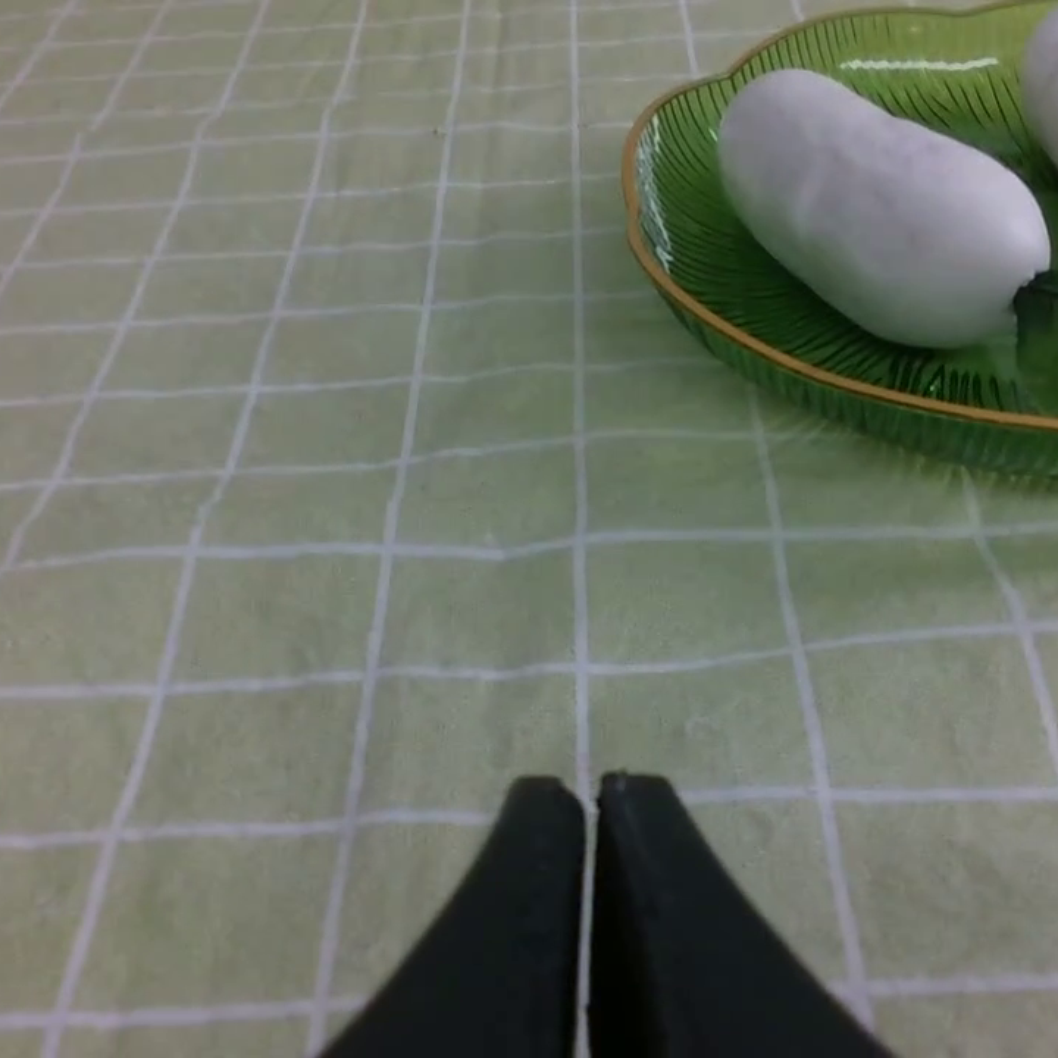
Is the white radish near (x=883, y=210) narrow enough to fit between fingers with a 0.034 m opening?
=> No
which direction does the white radish have to move sideways to be centered in the pic?
=> Left
Move the green plate near (x=929, y=60), not the camera: which way, horizontally, gets it centred in the image?
=> Left
